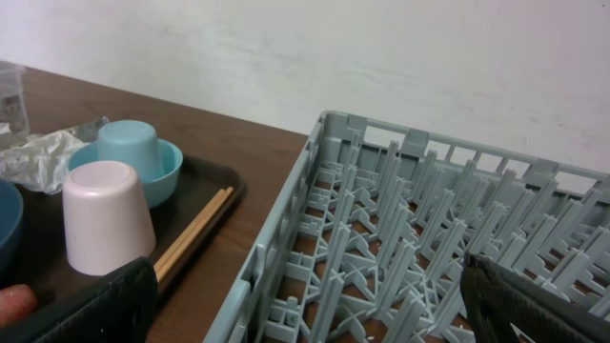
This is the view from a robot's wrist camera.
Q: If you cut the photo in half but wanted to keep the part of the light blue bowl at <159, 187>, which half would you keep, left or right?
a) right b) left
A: b
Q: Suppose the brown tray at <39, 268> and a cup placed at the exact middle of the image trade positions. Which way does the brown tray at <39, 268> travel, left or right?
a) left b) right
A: b
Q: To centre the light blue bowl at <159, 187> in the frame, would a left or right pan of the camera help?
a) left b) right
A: a
